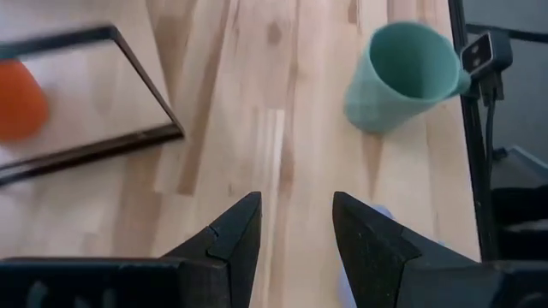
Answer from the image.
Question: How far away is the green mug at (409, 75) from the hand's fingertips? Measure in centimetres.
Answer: approx. 26.8 centimeters

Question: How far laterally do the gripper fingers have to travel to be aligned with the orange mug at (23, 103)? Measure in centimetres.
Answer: 22.5 centimeters to the left

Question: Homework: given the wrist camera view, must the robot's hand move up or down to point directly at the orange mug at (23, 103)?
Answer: up

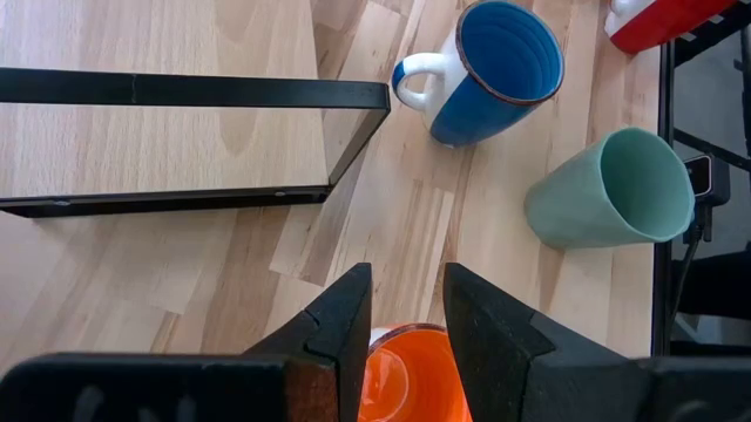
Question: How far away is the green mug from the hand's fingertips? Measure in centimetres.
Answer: approx. 22.2 centimeters

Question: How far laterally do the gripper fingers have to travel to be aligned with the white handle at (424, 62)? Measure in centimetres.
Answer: 2.2 centimeters to the right

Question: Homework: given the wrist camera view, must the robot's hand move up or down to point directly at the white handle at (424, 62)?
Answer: up

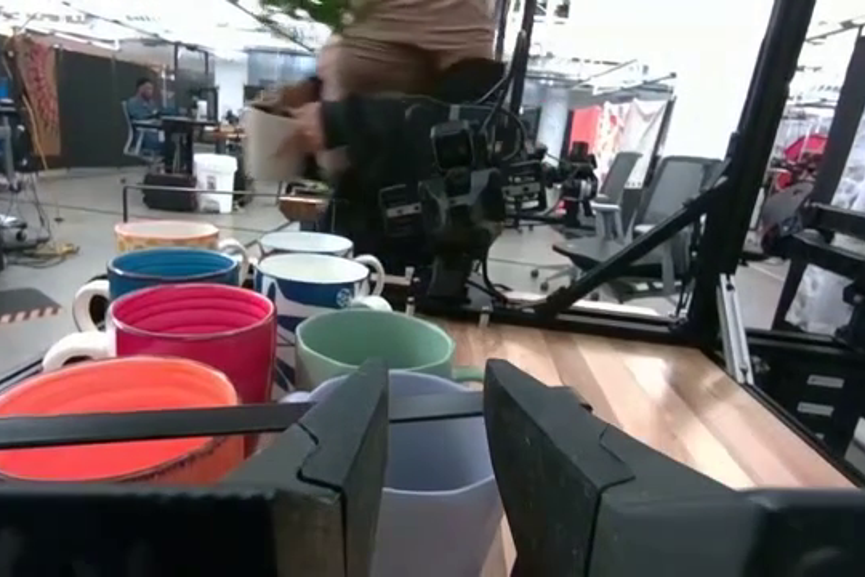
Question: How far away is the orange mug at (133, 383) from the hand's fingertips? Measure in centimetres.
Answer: approx. 15.9 centimeters

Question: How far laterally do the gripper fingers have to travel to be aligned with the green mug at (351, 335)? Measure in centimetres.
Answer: 3.9 centimeters to the left

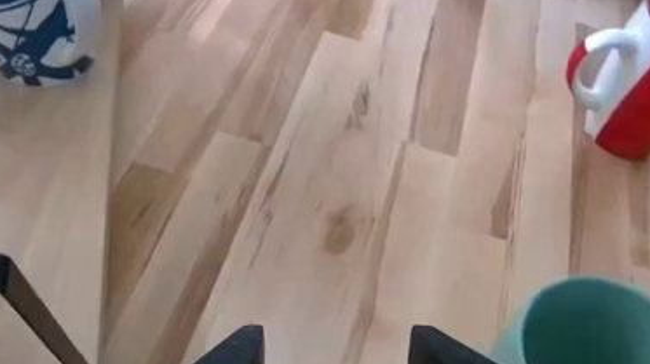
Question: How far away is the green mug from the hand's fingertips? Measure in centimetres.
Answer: approx. 23.1 centimeters

